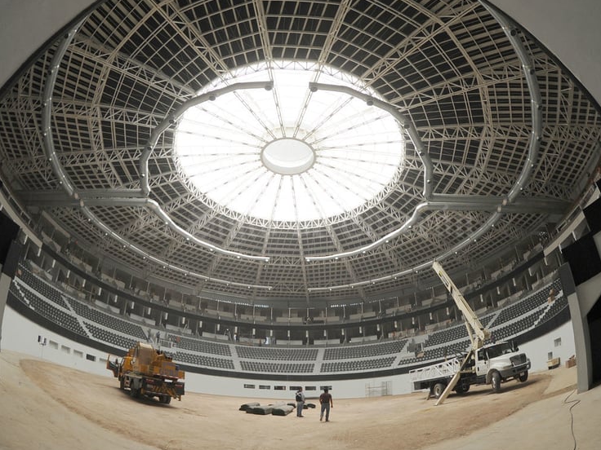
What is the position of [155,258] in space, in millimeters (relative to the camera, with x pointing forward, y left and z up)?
(50438, 16781, -3834)

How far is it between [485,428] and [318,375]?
133 ft

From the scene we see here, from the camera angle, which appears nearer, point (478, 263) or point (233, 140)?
point (233, 140)

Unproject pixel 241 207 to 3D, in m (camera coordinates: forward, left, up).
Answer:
(45.08, 6.13, 1.82)

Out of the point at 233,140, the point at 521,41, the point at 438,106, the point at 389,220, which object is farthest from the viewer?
the point at 389,220

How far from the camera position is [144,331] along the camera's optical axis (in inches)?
2130

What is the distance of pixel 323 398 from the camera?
2167cm

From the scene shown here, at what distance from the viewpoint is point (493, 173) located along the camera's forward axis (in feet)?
116

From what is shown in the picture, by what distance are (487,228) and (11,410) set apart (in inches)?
1524

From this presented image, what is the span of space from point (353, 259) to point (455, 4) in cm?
3405

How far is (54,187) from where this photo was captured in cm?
3952

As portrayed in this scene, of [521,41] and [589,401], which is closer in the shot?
[589,401]

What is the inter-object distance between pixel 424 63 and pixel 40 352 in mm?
35487

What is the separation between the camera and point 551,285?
127 ft

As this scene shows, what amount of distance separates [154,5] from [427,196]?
24.4 meters

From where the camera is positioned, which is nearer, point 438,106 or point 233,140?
point 438,106

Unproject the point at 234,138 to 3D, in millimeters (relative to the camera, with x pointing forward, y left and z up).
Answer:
(36832, 5562, 7291)

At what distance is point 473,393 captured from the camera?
2615 centimetres

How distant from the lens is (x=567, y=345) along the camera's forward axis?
30.1 meters

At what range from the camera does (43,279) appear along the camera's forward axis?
41840 millimetres

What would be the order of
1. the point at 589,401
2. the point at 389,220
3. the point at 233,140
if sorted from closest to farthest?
the point at 589,401 < the point at 233,140 < the point at 389,220

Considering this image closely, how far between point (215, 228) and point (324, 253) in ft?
43.7

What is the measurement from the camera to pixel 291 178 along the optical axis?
4207 centimetres
